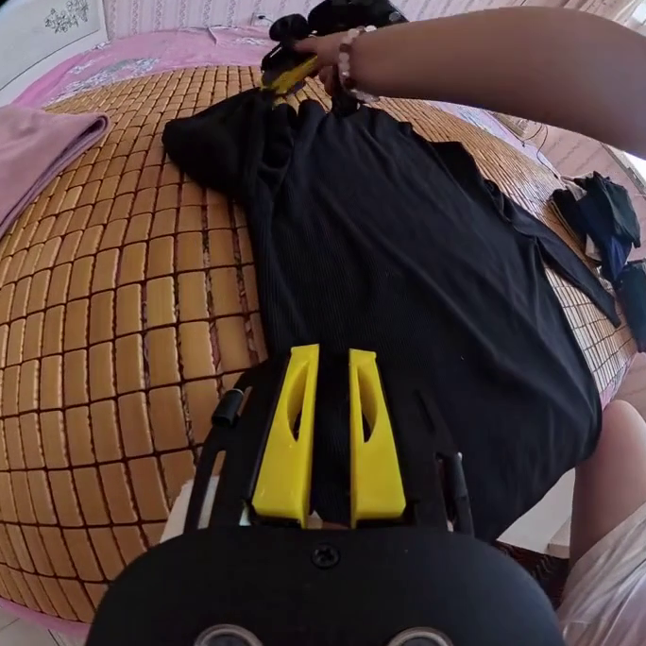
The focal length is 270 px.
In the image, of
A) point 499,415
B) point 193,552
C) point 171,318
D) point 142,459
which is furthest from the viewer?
point 499,415

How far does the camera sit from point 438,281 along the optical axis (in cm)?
24.1

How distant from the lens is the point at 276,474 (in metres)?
0.065

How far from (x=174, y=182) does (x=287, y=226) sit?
0.436 feet

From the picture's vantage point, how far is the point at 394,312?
0.210 metres

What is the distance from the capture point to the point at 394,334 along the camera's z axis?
20.2 cm

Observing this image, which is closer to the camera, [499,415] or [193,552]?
[193,552]

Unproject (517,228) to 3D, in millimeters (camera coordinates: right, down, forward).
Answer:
(321, -167, 361)

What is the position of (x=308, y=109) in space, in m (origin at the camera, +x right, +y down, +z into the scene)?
(-0.023, -0.292, 0.300)

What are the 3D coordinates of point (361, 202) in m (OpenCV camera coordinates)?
(0.039, -0.126, 0.263)

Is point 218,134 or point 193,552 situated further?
point 218,134

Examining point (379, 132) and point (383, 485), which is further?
point (379, 132)

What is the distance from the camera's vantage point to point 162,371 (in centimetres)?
15.2

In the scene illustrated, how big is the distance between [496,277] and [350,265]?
19.3cm

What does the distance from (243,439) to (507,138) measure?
134.0cm

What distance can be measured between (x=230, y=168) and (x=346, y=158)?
0.152 meters

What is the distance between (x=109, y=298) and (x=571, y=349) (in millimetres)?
531

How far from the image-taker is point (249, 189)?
0.222 meters

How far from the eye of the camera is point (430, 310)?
222 mm

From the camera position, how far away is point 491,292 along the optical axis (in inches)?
10.30

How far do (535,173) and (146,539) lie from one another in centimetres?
120.3

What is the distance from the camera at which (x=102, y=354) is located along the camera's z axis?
14.6 cm

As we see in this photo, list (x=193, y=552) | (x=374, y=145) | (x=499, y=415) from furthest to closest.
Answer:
1. (x=374, y=145)
2. (x=499, y=415)
3. (x=193, y=552)
